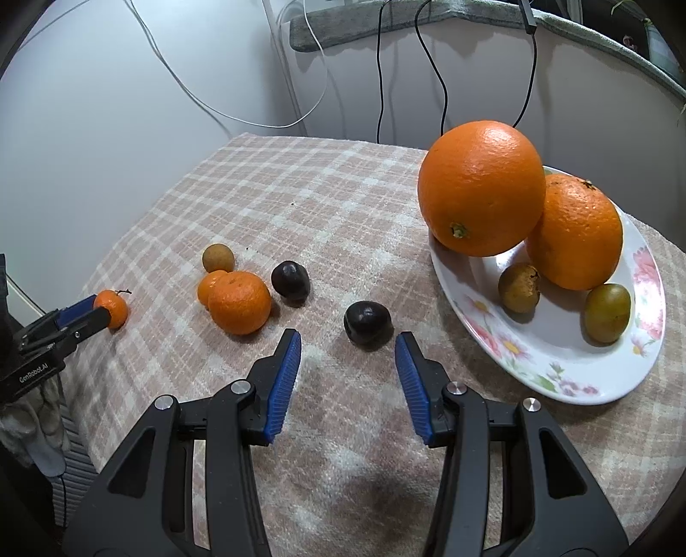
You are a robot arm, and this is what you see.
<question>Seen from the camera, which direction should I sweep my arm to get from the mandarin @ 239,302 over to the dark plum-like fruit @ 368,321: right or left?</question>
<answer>Right</answer>
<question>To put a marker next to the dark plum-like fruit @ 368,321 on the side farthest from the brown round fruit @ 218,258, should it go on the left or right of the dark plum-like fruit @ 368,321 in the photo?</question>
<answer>Right</answer>
